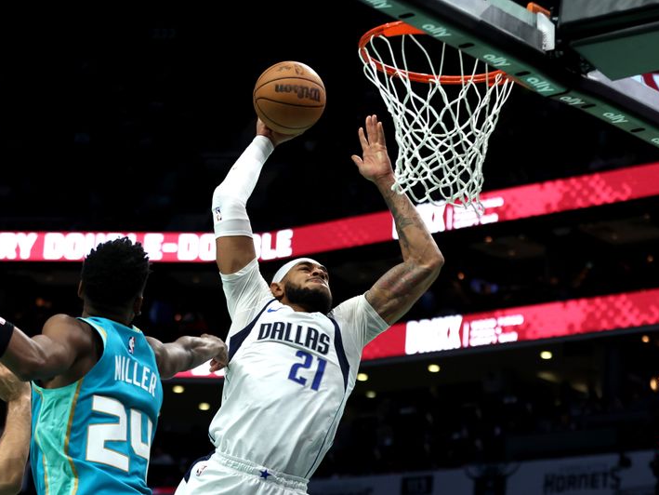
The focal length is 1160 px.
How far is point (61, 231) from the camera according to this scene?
52.8ft

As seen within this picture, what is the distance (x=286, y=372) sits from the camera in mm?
4498

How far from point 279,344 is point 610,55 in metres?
1.67

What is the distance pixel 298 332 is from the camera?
181 inches

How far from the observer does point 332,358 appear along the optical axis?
463 cm

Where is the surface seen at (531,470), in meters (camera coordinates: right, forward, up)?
(2.16, 12.39, -2.38)

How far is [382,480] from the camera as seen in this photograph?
13355 mm

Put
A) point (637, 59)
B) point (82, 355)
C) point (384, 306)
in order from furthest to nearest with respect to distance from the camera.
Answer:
point (384, 306)
point (637, 59)
point (82, 355)

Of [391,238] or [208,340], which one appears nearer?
[208,340]

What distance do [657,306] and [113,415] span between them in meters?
10.4

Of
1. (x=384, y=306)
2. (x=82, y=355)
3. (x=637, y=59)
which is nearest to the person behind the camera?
(x=82, y=355)

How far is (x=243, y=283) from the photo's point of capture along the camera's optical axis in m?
4.80

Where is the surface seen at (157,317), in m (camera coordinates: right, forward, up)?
(-2.53, 17.12, -1.03)

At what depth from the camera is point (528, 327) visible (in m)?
13.7

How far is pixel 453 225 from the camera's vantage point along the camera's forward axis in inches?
553

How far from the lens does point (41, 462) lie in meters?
3.43

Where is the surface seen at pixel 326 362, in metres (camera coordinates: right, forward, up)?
(-0.01, 4.60, -0.45)

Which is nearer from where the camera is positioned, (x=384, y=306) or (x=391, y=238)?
(x=384, y=306)

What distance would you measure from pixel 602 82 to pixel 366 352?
1074 cm

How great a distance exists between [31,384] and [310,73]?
228 cm

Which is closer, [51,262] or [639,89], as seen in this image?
[639,89]

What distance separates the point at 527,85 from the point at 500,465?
29.7 ft

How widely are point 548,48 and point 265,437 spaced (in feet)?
5.83
